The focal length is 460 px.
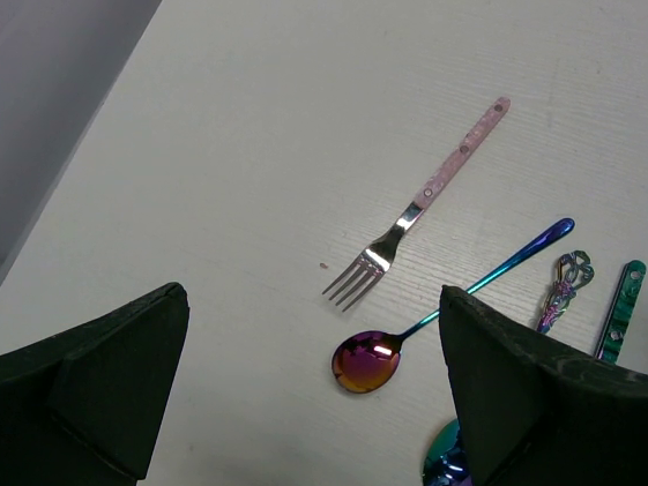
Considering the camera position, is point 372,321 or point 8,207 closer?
point 372,321

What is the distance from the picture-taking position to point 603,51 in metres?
0.37

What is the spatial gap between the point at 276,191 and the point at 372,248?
0.09 metres

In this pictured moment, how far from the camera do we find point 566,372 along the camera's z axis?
0.250 ft

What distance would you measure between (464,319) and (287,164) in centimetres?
27.9

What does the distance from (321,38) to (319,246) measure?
0.630ft

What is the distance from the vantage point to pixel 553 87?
0.36 meters

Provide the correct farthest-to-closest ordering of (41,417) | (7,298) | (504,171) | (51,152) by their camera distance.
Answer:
(51,152), (7,298), (504,171), (41,417)

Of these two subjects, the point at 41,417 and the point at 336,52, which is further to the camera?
the point at 336,52

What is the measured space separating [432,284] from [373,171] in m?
0.10

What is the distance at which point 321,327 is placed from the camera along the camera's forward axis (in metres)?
0.34

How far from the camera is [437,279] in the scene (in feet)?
1.10

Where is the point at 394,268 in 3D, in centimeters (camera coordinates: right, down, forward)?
(5.3, 1.9, 34.3)

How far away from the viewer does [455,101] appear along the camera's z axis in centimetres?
37.2

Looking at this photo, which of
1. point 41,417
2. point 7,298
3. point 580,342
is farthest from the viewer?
point 7,298

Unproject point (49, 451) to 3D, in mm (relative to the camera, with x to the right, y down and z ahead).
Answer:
(-47, 36, 77)

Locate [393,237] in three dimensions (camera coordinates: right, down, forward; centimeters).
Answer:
(5.3, -0.4, 34.8)

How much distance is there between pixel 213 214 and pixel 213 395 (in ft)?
0.47

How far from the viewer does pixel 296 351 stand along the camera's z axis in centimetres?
33.7

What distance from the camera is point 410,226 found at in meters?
0.35

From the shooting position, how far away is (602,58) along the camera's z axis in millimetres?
365

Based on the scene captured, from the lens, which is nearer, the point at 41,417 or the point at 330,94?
the point at 41,417

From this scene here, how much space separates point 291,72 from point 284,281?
0.612ft
